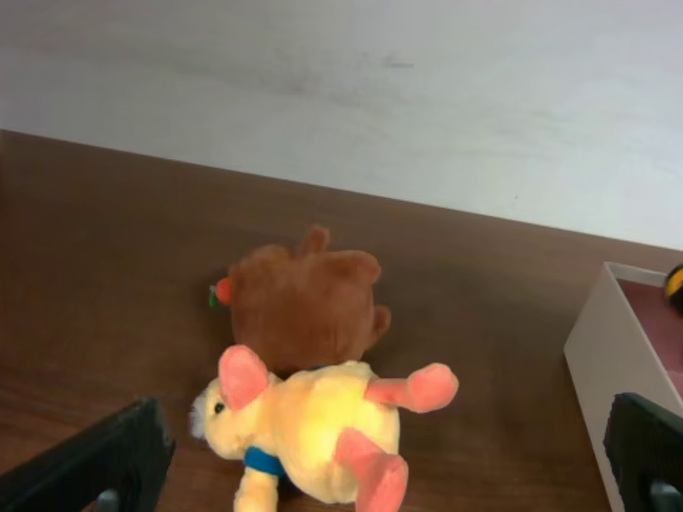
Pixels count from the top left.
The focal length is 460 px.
**What lateral offset do the fingertips have to make up to be aligned with the brown plush at [308, 317]? Measure in m. Just the number. Positive means right.**
-0.052

**Compute the depth of the yellow plush at [308, 425] in camera coordinates. Measure in m. Just the number.**
0.220

**How big is the sideways gap from the hand to the yellow plush at [308, 425], and which way? Measure in m. Just the number. Count right as positive.**
-0.040

**How much approach distance remains between the fingertips and the brown plush at [308, 317]? Measure in m. Just the number.**
0.172

**how much up/down does the arm need to go, in the end effector's frame, to face the yellow plush at [308, 425] straight on
Measure in m. Just the number. Count down as positive.**
0.097

